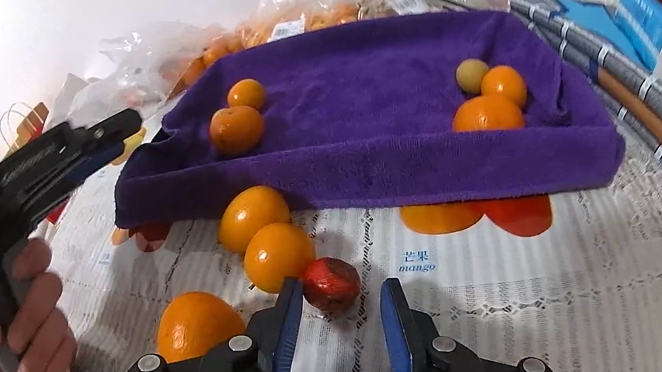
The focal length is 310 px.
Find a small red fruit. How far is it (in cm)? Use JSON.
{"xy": [330, 281], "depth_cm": 11.9}
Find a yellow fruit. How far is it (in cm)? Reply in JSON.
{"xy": [255, 208], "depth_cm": 14.9}
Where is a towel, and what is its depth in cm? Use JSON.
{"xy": [363, 103], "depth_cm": 22.3}
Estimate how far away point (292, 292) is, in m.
0.10
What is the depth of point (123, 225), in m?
0.21
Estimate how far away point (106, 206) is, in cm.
25.4
